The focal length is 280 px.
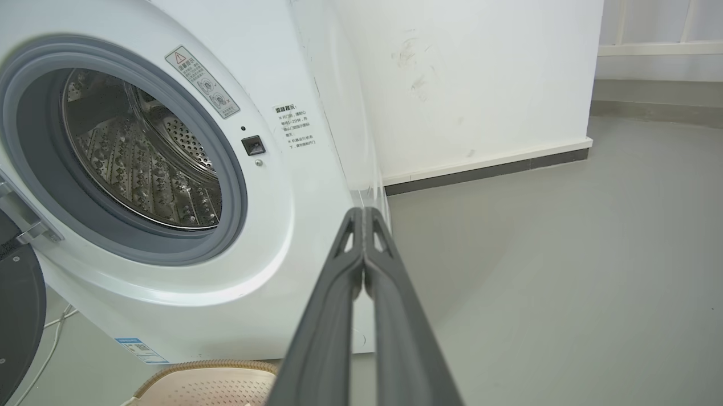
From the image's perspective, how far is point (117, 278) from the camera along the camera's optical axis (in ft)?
1.63

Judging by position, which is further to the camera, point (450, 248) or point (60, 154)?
point (450, 248)

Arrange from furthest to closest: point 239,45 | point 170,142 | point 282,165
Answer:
point 170,142, point 282,165, point 239,45

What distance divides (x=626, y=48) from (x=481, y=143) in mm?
877

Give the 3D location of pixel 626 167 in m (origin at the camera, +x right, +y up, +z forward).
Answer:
(0.809, 0.108, 0.840)

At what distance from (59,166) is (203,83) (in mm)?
333

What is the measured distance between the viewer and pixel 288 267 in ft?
1.40

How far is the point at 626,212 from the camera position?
702mm

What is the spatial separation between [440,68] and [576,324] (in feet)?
2.33

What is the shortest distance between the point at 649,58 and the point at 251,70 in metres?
1.66

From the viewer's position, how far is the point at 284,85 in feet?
0.91

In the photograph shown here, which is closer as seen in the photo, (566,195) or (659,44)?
(566,195)

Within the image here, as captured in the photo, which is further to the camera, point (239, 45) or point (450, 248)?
point (450, 248)

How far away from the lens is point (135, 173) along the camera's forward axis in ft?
2.19

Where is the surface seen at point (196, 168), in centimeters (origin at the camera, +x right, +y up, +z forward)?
(-43.7, 9.3, 73.6)

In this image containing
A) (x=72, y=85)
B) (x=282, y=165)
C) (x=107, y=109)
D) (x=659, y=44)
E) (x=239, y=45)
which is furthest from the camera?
(x=659, y=44)

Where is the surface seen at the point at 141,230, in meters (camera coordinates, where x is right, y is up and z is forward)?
(-0.398, -0.050, 0.497)

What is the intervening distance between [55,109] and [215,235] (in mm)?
305

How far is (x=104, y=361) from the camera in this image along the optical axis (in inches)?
29.41

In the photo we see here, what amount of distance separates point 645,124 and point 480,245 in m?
0.87

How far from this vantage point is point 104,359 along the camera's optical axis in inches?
29.64

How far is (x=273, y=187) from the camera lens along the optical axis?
14.54 inches

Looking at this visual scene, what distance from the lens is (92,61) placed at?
285 millimetres
